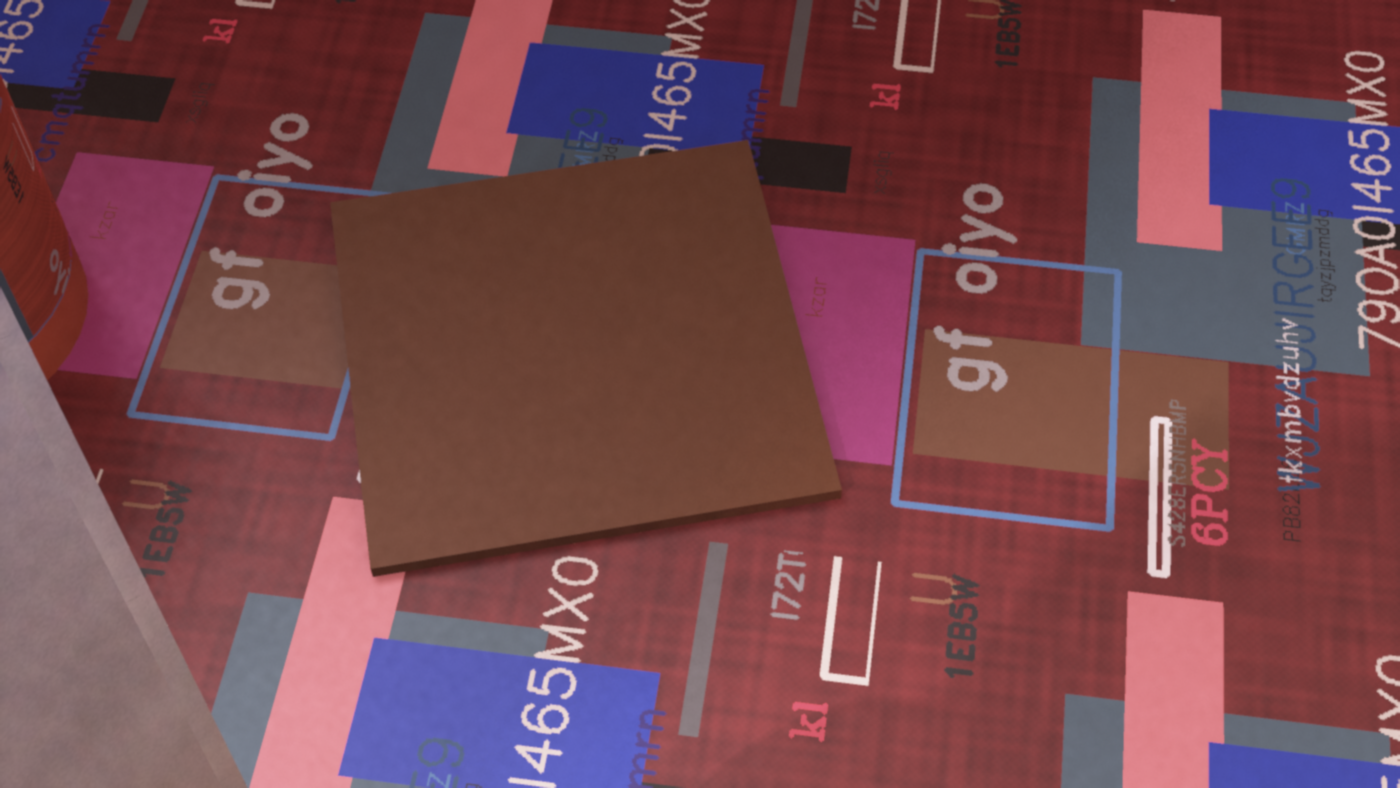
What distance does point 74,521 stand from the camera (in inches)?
11.18

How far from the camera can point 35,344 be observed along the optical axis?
0.449m

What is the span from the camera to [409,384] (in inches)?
17.81

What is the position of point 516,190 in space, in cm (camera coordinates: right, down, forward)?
(-4.4, -4.9, 48.4)

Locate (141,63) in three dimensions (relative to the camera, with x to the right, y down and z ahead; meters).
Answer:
(-0.143, -0.085, 0.514)

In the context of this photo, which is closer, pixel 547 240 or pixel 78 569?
pixel 78 569

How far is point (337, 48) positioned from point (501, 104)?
4.8 cm

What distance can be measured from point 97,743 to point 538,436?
14.6 centimetres

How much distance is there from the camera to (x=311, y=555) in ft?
1.417

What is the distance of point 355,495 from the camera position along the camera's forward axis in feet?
1.444

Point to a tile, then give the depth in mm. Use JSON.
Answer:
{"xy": [573, 358], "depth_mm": 456}

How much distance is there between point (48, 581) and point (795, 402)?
0.200 meters

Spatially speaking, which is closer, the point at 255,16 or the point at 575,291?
the point at 575,291

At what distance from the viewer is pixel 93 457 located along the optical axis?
17.58 inches

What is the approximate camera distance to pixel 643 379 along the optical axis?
1.484ft

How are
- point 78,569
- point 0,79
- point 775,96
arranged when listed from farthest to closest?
point 775,96
point 0,79
point 78,569

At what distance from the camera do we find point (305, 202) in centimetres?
48.7

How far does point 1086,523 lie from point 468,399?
13.9 cm
